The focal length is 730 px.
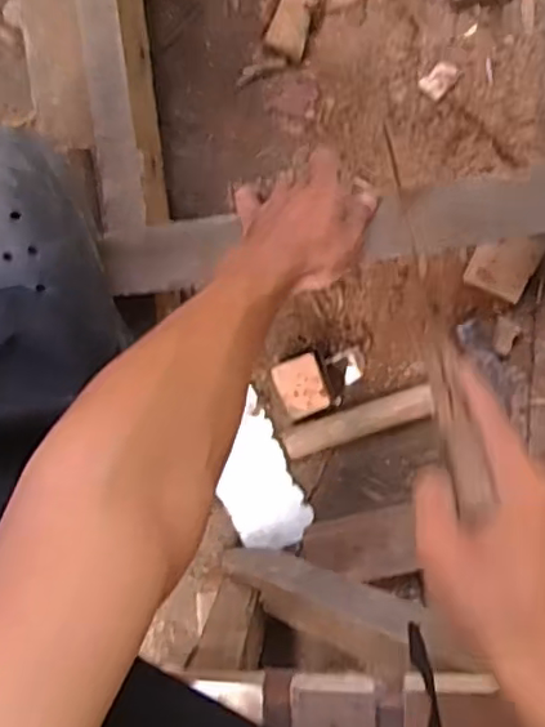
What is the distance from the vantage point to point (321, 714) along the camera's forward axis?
49.2 cm

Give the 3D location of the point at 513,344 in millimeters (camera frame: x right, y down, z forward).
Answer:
(229, -19, 679)

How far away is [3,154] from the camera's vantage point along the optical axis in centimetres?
48.3

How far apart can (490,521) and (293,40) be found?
500mm

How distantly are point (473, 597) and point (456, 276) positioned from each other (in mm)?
412

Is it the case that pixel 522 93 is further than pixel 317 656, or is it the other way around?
pixel 317 656

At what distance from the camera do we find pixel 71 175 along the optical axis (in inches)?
24.58

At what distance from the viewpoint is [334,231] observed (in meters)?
0.516

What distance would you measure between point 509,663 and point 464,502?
74 mm

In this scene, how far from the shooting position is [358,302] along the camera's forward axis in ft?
2.296

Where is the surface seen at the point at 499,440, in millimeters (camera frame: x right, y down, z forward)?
(115, 38, 364)

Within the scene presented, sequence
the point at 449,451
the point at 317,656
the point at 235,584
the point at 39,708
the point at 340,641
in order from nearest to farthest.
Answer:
the point at 39,708 < the point at 449,451 < the point at 340,641 < the point at 235,584 < the point at 317,656

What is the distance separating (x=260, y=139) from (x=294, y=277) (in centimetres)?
26.2

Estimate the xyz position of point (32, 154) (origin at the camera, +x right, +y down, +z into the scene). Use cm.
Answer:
(-16.1, -14.3, 49.5)

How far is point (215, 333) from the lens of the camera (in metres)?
0.383

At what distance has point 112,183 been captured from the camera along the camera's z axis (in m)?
0.630

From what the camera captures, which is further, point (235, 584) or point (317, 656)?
point (317, 656)

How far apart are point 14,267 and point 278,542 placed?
1.260ft

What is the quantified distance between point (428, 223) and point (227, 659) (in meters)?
0.383

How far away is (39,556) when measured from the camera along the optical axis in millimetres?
258

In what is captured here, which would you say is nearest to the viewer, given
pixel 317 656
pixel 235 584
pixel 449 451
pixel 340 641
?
pixel 449 451

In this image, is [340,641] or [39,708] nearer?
[39,708]

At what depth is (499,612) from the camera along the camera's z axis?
0.326 metres
